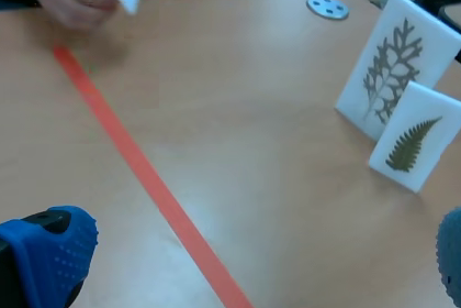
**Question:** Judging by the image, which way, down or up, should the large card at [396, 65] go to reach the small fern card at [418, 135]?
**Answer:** Down.

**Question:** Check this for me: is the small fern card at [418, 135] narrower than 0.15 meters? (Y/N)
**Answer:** Y.

